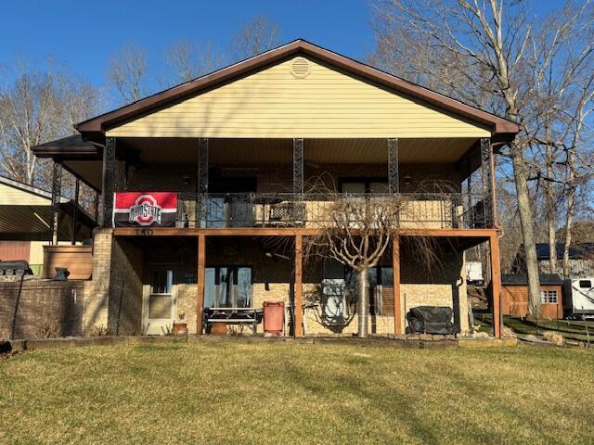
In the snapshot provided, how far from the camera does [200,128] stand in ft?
48.8

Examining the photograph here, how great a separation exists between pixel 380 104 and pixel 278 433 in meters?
11.0

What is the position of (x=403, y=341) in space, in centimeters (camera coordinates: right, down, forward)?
(228, 256, 1216)

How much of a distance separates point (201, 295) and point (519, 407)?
864cm

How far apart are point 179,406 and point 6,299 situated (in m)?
7.36

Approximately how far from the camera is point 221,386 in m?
7.88

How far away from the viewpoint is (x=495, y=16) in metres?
26.6

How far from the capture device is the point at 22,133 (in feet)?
120

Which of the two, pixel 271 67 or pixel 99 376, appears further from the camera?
pixel 271 67

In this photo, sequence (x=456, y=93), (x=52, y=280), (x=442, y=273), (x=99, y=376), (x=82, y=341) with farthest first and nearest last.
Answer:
(x=456, y=93)
(x=442, y=273)
(x=52, y=280)
(x=82, y=341)
(x=99, y=376)

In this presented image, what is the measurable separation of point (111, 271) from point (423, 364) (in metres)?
8.03

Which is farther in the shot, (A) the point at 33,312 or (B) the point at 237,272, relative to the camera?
(B) the point at 237,272

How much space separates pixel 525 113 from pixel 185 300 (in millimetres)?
18438

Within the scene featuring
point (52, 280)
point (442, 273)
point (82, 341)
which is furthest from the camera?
point (442, 273)

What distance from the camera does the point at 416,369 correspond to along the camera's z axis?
31.1 ft

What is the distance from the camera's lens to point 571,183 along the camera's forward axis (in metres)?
22.4

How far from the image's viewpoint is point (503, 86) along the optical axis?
2545 cm

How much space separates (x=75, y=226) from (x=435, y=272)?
10813mm

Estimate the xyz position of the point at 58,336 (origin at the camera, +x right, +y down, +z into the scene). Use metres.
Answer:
(-5.17, 2.49, 12.32)

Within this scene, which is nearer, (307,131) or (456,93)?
(307,131)

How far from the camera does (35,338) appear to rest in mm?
11281

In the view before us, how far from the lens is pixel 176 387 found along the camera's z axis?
7734 mm

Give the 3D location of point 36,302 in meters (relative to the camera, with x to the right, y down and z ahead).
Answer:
(-5.72, 1.76, 12.47)
